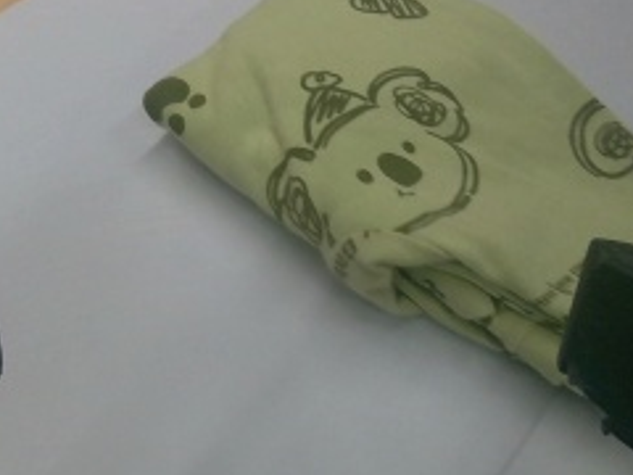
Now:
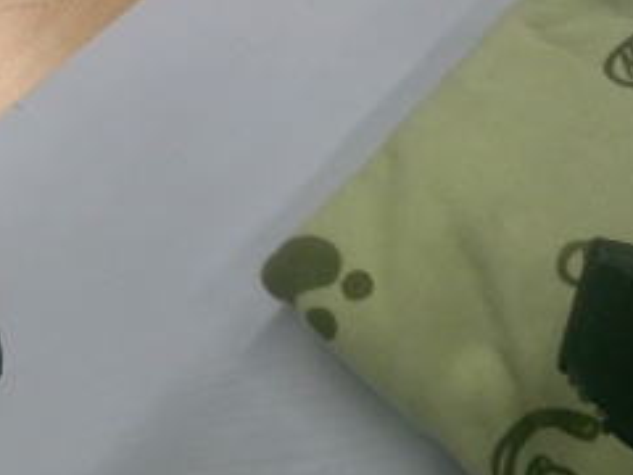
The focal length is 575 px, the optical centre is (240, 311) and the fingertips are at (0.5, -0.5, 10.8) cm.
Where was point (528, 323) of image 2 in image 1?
[285, 111]
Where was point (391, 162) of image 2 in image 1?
[224, 42]
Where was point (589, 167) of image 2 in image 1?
[329, 42]
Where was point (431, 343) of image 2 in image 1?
[235, 127]
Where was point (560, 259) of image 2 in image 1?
[302, 78]
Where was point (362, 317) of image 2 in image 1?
[199, 117]
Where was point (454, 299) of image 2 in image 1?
[249, 103]
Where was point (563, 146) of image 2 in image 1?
[317, 33]
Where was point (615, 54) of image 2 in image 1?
out of view
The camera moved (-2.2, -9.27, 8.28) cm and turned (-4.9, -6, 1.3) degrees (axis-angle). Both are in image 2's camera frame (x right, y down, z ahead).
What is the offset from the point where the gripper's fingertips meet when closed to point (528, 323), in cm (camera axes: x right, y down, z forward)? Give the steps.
In image 1: (285, 111)
Lens distortion: small
With the camera's turn undone = (285, 111) rotated by (4.9, 6, -1.3) degrees = (344, 49)
Disparity in y = 49 - 323 = -274 px
Pixels from centre = 49 - 311 = -262 px
Depth = (focal length · move down - pixels from centre · move ahead) / disparity = (575 · (-9.27) - (-262) · 8.28) / (-274) = (-5330.25 - (-2169.36)) / (-274) = -3160.89 / (-274) = 11.5 cm
Right of the camera = (x - centre x) · depth / focal length = (528 - 240) · 11.5 / 575 = 5.8 cm
Down from the camera = (y - centre y) · depth / focal length = (323 - 311) · 11.5 / 575 = 0.2 cm
Offset = (right, down, depth) - fingertips = (5.8, 0.2, 11.5) - (0.5, -0.5, 10.8) = (5.3, 0.7, 0.7) cm
Between the fingers? no
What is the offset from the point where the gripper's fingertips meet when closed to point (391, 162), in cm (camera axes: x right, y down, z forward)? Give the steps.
In image 1: (224, 42)
Lens distortion: small
With the camera's turn undone = (224, 42) rotated by (4.9, 6, -1.3) degrees = (278, -21)
Disparity in y = -21 - 162 = -183 px
Pixels from centre = -21 - 311 = -332 px
Depth = (focal length · move down - pixels from centre · move ahead) / disparity = (575 · (-9.27) - (-332) · 8.28) / (-183) = (-5330.25 - (-2748.96)) / (-183) = -2581.29 / (-183) = 14.1 cm
Right of the camera = (x - centre x) · depth / focal length = (391 - 240) · 14.1 / 575 = 3.7 cm
Down from the camera = (y - centre y) · depth / focal length = (162 - 311) · 14.1 / 575 = -3.7 cm
Offset = (right, down, depth) - fingertips = (3.7, -3.7, 14.1) - (0.5, -0.5, 10.8) = (3.2, -3.2, 3.3) cm
Between the fingers? no
